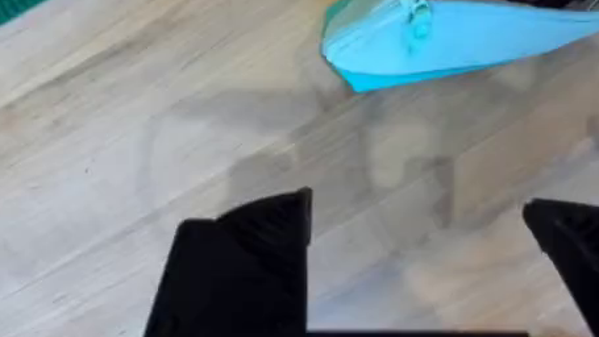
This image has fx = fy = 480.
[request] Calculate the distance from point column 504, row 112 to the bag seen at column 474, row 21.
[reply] About 11.6 centimetres.
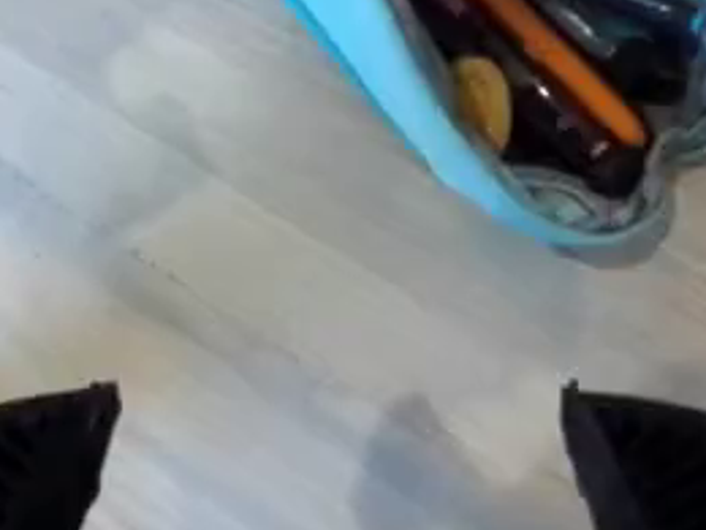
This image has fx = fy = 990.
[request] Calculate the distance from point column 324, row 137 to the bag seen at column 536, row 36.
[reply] About 10.0 centimetres.
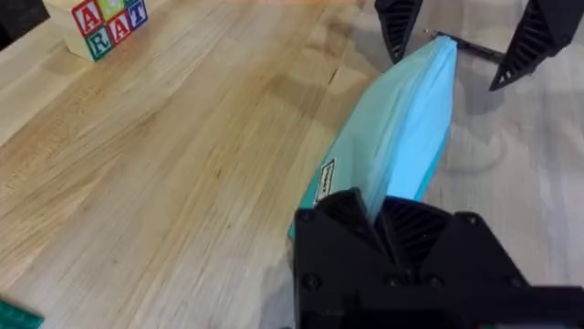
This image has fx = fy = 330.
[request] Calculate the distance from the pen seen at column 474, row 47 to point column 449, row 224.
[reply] About 38.7 centimetres.
